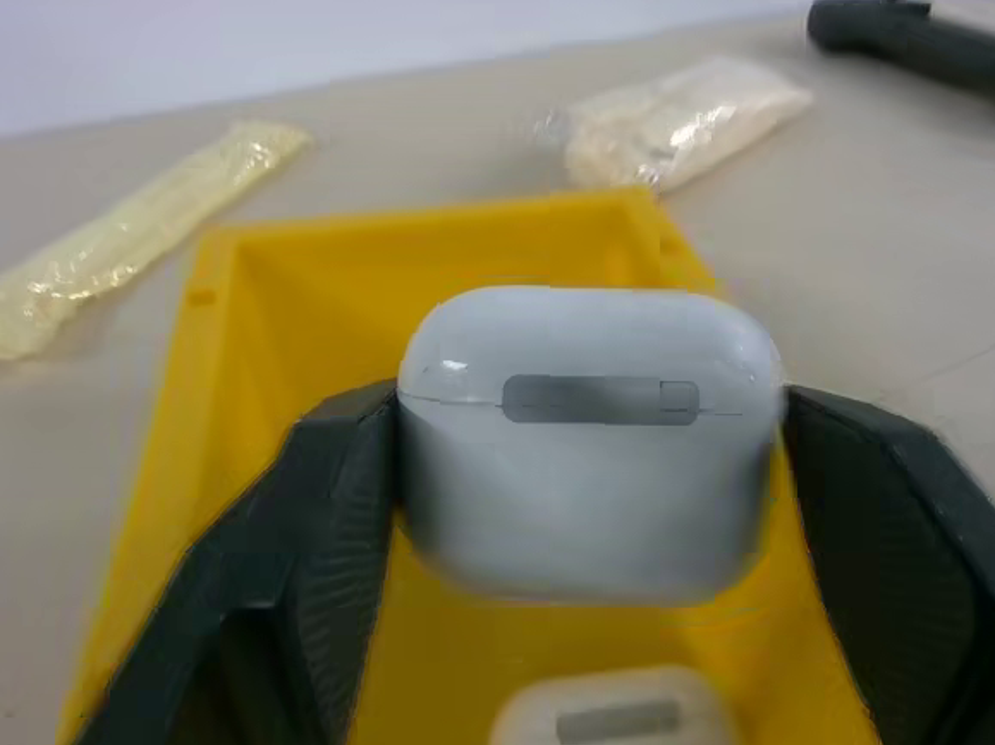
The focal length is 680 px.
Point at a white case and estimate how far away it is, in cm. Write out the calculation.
Position in the image: (588, 436)
Edge pixels: (400, 439), (768, 452)
Size in the image = sqrt((768 - 400)^2 + (452 - 439)^2) = 368 px
Actual size: about 4.8 cm
Depth = focal length * actual size / size in the image = 680 * 4.8 / 368 = 8.9 cm
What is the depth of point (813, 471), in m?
0.086
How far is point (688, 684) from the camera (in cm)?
14.5
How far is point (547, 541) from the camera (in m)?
0.086
